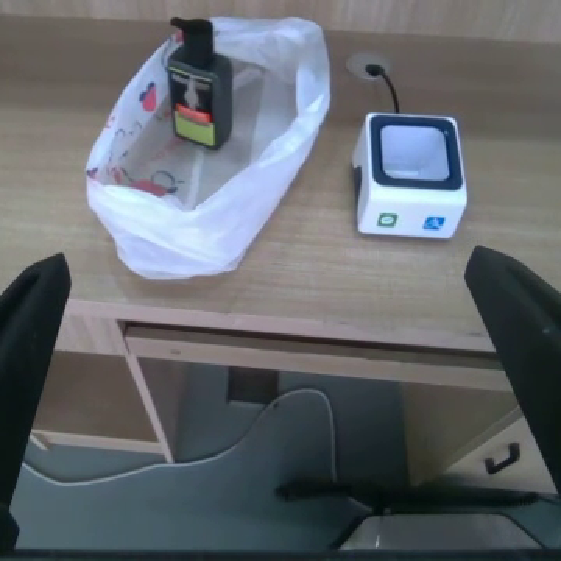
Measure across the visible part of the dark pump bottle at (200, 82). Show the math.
True size ≈ 6.6 cm
Edge pixels: (169, 82), (231, 82)
Apparent size = 231 - 169 = 62 px
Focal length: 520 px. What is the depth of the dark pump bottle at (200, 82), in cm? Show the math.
Depth = focal length · true size / apparent size = 520 · 6.6 / 62 = 55.4 cm
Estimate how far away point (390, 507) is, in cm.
106.0
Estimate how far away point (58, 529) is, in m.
1.053
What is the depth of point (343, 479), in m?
1.093
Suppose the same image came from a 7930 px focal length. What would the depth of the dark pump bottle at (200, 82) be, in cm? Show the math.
Depth = focal length · true size / apparent size = 7930 · 6.6 / 62 = 844.2 cm
